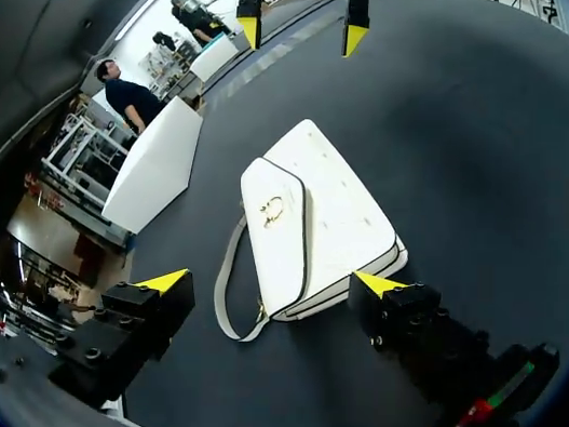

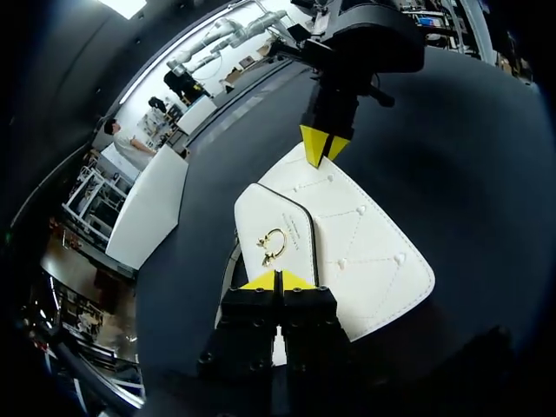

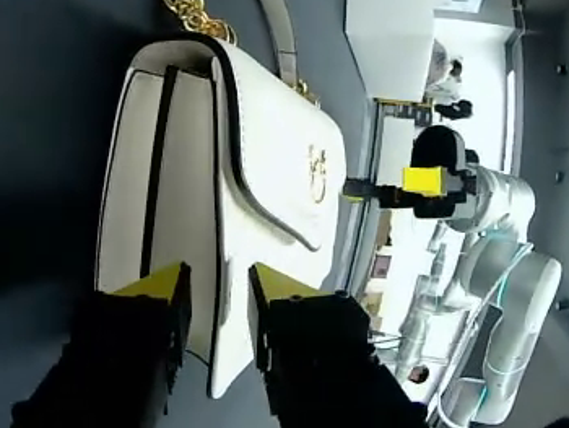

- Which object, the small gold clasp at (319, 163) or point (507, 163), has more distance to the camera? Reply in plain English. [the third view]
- Checking the small gold clasp at (319, 163) against point (507, 163), the farther from the camera turns out to be point (507, 163).
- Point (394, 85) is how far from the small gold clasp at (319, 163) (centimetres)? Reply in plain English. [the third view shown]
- Taking depth into account, the small gold clasp at (319, 163) and point (394, 85) are 56.4 centimetres apart.
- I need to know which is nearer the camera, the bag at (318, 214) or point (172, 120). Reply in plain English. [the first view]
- Of the two, the bag at (318, 214) and point (172, 120), the one nearest the camera is the bag at (318, 214).
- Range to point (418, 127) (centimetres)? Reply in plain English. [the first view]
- The picture puts point (418, 127) at a depth of 24.3 centimetres.
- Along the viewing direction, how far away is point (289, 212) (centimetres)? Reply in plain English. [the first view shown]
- In camera coordinates, point (289, 212) has a depth of 22.7 centimetres.
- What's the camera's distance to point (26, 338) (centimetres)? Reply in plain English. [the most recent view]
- Seen from the camera, point (26, 338) lies at a depth of 9.8 centimetres.
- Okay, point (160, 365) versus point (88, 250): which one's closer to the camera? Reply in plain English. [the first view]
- Between point (88, 250) and point (160, 365), the nearer to the camera turns out to be point (160, 365).
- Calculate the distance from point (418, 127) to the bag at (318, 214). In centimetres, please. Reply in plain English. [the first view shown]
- Measured in 3D, the distance from point (418, 127) to the bag at (318, 214) is 18.3 centimetres.
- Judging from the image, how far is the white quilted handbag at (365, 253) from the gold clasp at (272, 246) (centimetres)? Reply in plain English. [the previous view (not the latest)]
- A straight line from the white quilted handbag at (365, 253) to the gold clasp at (272, 246) would be 7.7 centimetres long.
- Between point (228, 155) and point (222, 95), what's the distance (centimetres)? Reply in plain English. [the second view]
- Measured point to point, point (228, 155) and point (222, 95) are 152.3 centimetres apart.
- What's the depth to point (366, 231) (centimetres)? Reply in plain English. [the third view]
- The camera's distance to point (366, 231) comes out to 137.7 centimetres.
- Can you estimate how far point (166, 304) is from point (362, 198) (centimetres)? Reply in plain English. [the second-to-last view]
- A string stretched from point (362, 198) to point (166, 304) would measure 41.0 centimetres.
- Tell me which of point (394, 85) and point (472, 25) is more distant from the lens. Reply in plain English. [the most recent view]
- Ranking point (394, 85) and point (472, 25) by depth, the farther comes out as point (472, 25).
